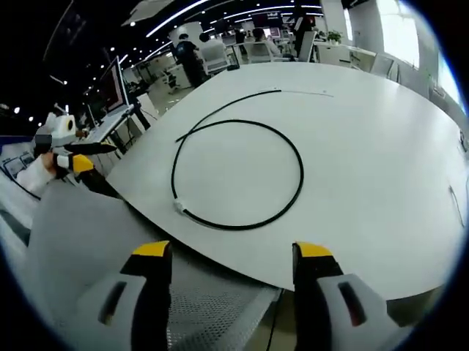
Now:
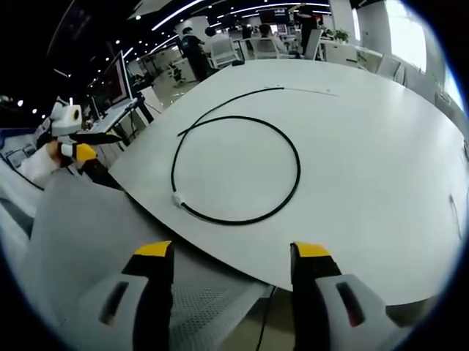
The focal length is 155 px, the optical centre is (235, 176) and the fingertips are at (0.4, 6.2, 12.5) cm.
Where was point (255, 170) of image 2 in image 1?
[257, 173]
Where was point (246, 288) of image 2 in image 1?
[256, 293]
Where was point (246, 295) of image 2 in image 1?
[257, 300]
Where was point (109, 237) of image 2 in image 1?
[109, 246]
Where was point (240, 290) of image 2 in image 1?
[250, 296]
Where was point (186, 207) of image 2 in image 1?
[188, 213]
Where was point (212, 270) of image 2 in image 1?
[218, 277]
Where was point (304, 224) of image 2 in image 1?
[309, 226]
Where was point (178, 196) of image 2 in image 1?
[180, 202]
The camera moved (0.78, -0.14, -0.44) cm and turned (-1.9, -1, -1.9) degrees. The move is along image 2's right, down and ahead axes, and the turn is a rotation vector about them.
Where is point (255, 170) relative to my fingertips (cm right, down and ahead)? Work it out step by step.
In image 1: (257, 173)
Lens distortion: small
Without the rotation = (257, 173) rotated by (1.9, 1, 1.9) degrees = (260, 169)
Disparity in x = 260 - 255 = 5 px, too small to triangulate
Estimated depth ~ 29.2 cm
Right of the camera = (x - centre x) * depth / focal length = (255 - 235) * 29.2 / 155 = 3.8 cm
Down from the camera = (y - centre y) * depth / focal length = (170 - 176) * 29.2 / 155 = -1.1 cm
From the fingertips = (right, down, depth) - fingertips = (3.8, -1.1, 29.2) - (0.4, 6.2, 12.5) = (3.4, -7.3, 16.7) cm
Between the fingers? no
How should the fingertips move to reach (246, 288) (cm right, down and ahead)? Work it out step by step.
In image 1: (256, 293)
Lens distortion: too large to triangulate
Estimated depth ~ 16.3 cm
Right of the camera ~ 1.5 cm
Down from the camera ~ 14.7 cm
From the fingertips = (right, down, depth) - fingertips = (1.5, 14.7, 16.3) - (0.4, 6.2, 12.5) = (1.1, 8.5, 3.8) cm
Between the fingers? no
